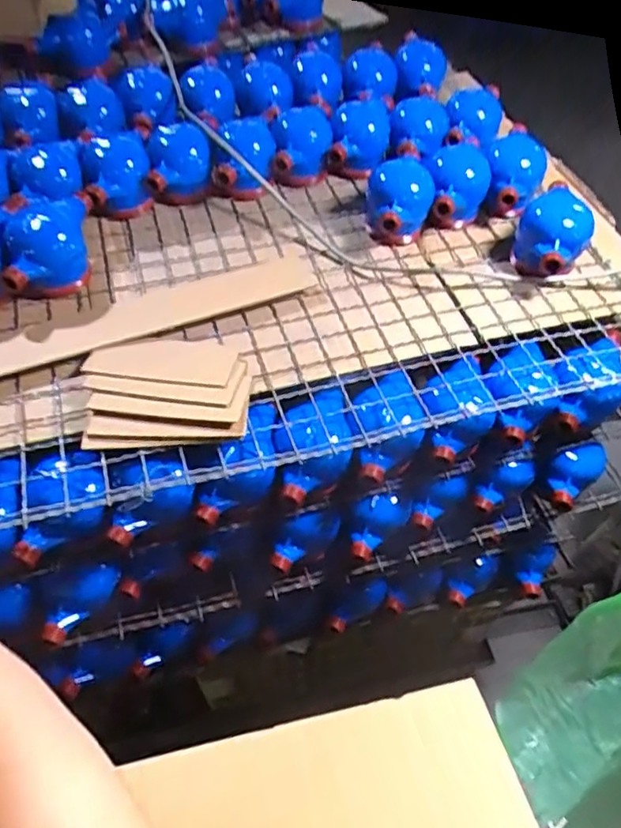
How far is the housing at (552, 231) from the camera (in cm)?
75.0
